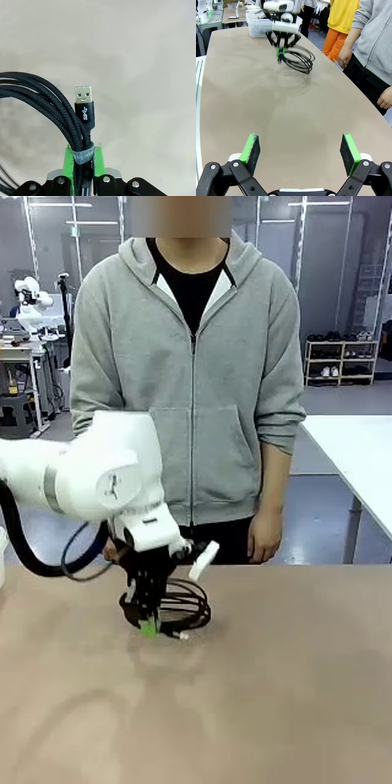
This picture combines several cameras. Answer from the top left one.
Input: What's the USB plug at x=84, y=103's width?
Output: 14 mm
Input: Whats the length of the USB plug at x=84, y=103
Output: 31 mm
Input: How far off is the coil at x=24, y=96 from whoever took this picture?
Output: 123 mm
Input: Could you estimate how far the USB plug at x=84, y=103 is from the camera?
Output: 130 mm
Input: What is the distance between the USB plug at x=84, y=103 and the coil at x=24, y=96, measured point to point?
Output: 43 mm
